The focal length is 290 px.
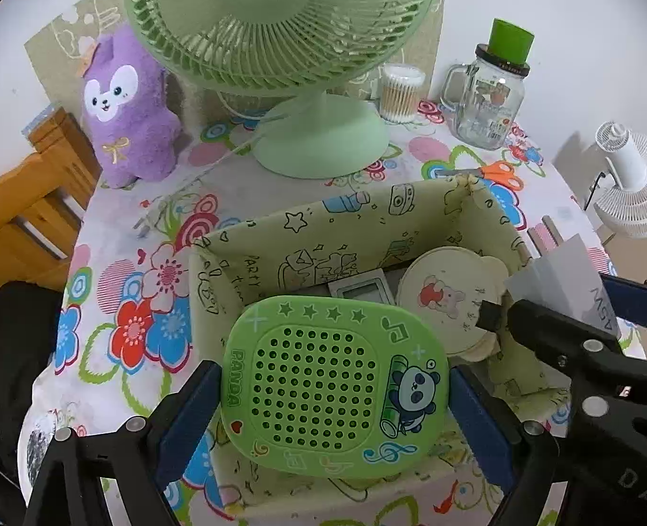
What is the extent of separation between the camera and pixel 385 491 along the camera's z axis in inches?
3.58

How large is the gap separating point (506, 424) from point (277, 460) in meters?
0.083

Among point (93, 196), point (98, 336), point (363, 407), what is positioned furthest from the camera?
point (93, 196)

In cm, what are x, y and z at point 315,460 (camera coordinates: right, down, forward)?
(-0.4, 7.5, 9.3)

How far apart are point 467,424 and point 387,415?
3.1cm

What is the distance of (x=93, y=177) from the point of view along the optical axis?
348 millimetres

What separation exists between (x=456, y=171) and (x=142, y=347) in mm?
390

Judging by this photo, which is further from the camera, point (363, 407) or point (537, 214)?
point (537, 214)

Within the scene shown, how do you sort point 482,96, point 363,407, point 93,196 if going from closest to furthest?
point 363,407
point 482,96
point 93,196

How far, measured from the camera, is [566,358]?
2.56 inches

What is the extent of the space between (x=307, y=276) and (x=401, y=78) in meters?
0.290

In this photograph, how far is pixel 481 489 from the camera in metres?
0.152

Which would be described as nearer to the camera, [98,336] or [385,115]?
[98,336]

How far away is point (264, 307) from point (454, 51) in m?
0.475

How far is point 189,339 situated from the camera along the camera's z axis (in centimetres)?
22.7

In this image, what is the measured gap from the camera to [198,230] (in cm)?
28.5

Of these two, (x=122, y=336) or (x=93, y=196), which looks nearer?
(x=122, y=336)

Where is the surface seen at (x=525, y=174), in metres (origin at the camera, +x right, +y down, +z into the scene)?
(0.277, -0.128, 0.320)

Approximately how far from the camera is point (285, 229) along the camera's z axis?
0.166 meters

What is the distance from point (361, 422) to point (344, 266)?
0.126m

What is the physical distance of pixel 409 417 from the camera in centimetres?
9.6

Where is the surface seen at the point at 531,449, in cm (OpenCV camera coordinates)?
(5.5, 4.8, 5.0)

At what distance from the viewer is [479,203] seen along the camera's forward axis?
0.175m
